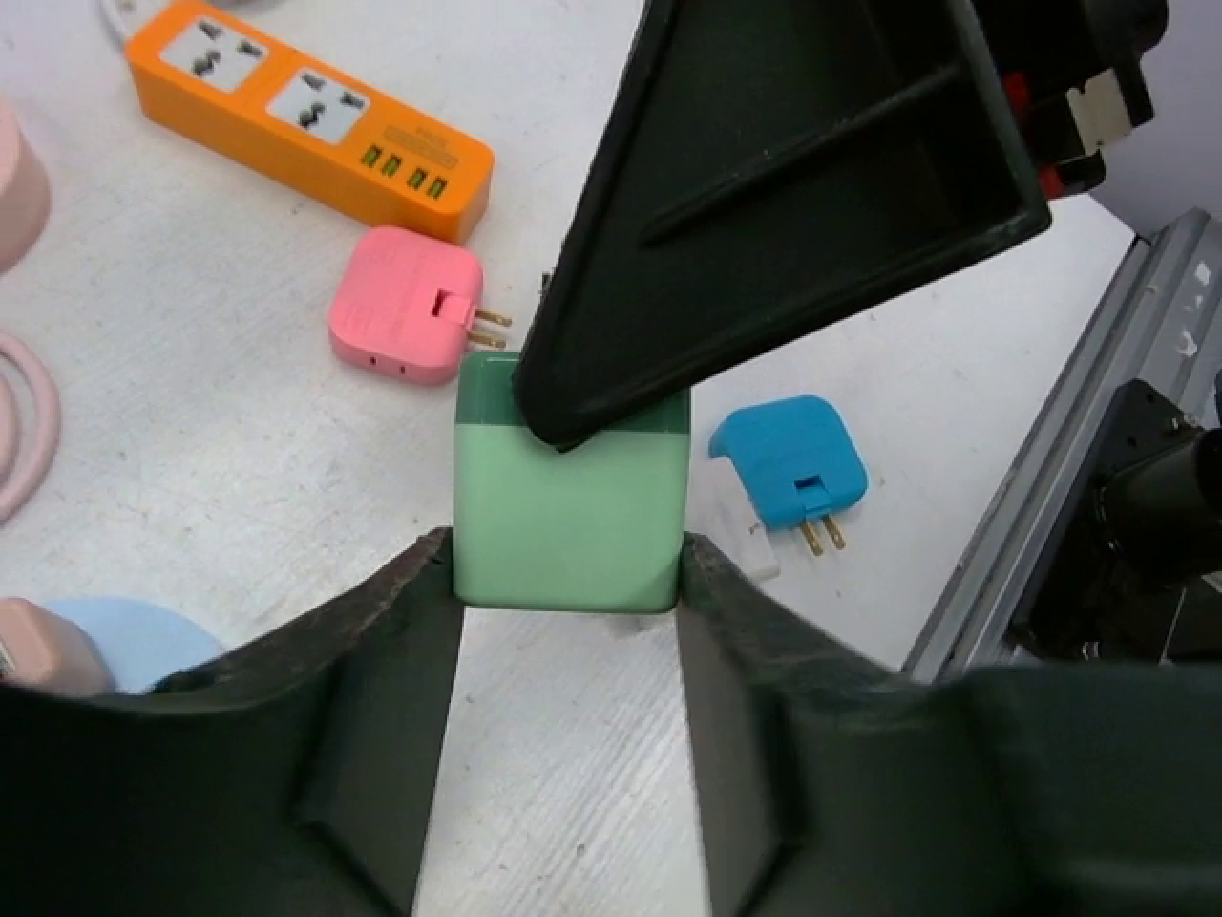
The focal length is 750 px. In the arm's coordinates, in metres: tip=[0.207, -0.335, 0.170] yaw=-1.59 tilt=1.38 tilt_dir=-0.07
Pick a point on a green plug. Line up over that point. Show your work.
Green plug: pixel (575, 530)
Going straight down, the gripper lands at: (569, 549)
Error right in the image ≈ -0.004 m
Error up in the image ≈ -0.004 m
Image right, in the arm's axes = (cos(yaw), sin(yaw)) = (cos(-1.59), sin(-1.59)) = (-0.019, -1.000)
Image up, in the arm's axes = (-sin(yaw), cos(yaw)) = (1.000, -0.019)
Move = error right × image right + error up × image up = -0.004 × (-0.019, -1.000) + (-0.004) × (1.000, -0.019) = (-0.004, 0.004) m
Goal = tip + move = (0.207, -0.335) + (-0.004, 0.004) = (0.203, -0.331) m
Length of the move = √((-0.004)² + 0.004²) = 0.006 m
Lined up before moving (within 0.02 m)? 0.006 < 0.02, so yes
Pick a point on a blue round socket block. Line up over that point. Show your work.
Blue round socket block: pixel (146, 640)
Going straight down, the gripper lands at: (569, 549)
Error right in the image ≈ -0.105 m
Error up in the image ≈ 0.003 m
Image right, in the arm's axes = (cos(yaw), sin(yaw)) = (cos(-1.59), sin(-1.59)) = (-0.019, -1.000)
Image up, in the arm's axes = (-sin(yaw), cos(yaw)) = (1.000, -0.019)
Move = error right × image right + error up × image up = -0.105 × (-0.019, -1.000) + 0.003 × (1.000, -0.019) = (0.005, 0.105) m
Goal = tip + move = (0.207, -0.335) + (0.005, 0.105) = (0.212, -0.230) m
Length of the move = √(0.005² + 0.105²) = 0.105 m
Lined up before moving (within 0.02 m)? 0.105 ≥ 0.02, so no
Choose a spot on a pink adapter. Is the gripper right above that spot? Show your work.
Pink adapter: pixel (405, 310)
Going straight down, the gripper lands at: (569, 549)
Error right in the image ≈ -0.043 m
Error up in the image ≈ 0.150 m
Image right, in the arm's axes = (cos(yaw), sin(yaw)) = (cos(-1.59), sin(-1.59)) = (-0.019, -1.000)
Image up, in the arm's axes = (-sin(yaw), cos(yaw)) = (1.000, -0.019)
Move = error right × image right + error up × image up = -0.043 × (-0.019, -1.000) + 0.150 × (1.000, -0.019) = (0.151, 0.040) m
Goal = tip + move = (0.207, -0.335) + (0.151, 0.040) = (0.358, -0.295) m
Length of the move = √(0.151² + 0.040²) = 0.156 m
Lined up (within 0.02 m)? 0.156 ≥ 0.02, so no
